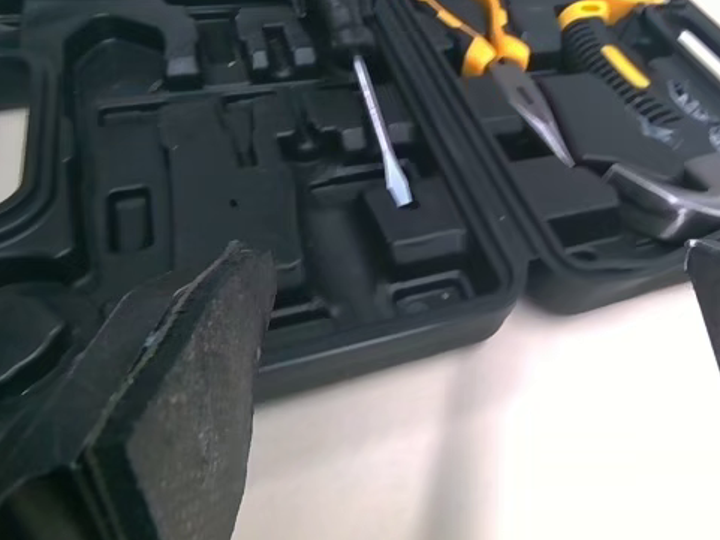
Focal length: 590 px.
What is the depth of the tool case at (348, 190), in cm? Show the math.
Physical size: about 21.2 cm
Endpoints: (3, 200), (608, 184)
Size in pixels = sqrt((608 - 3)^2 + (200 - 184)^2) = 605 px
Distance from the camera = focal length * physical size / size in pixels = 590 * 21.2 / 605 = 20.7 cm
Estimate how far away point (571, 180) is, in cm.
23.4
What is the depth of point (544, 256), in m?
0.20
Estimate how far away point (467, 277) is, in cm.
20.7
